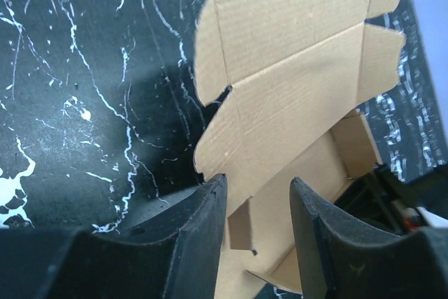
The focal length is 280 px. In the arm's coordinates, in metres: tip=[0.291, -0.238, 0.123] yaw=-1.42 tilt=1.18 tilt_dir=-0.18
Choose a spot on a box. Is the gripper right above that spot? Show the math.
Box: at (287, 46)
Going straight down, the gripper lands at: (179, 187)
Error right in the picture ≈ 0.025 m
Error up in the picture ≈ 0.089 m
Picture right, in the arm's axes = (cos(yaw), sin(yaw)) = (cos(-1.42), sin(-1.42)) = (0.150, -0.989)
Picture up, in the arm's axes = (-sin(yaw), cos(yaw)) = (0.989, 0.150)
Move = error right × picture right + error up × picture up = 0.025 × (0.150, -0.989) + 0.089 × (0.989, 0.150) = (0.092, -0.011) m
Target = tip + move = (0.291, -0.238) + (0.092, -0.011) = (0.383, -0.249) m
Length of the move = √(0.092² + (-0.011)²) = 0.093 m
Lined up (within 0.02 m)? 0.093 ≥ 0.02, so no
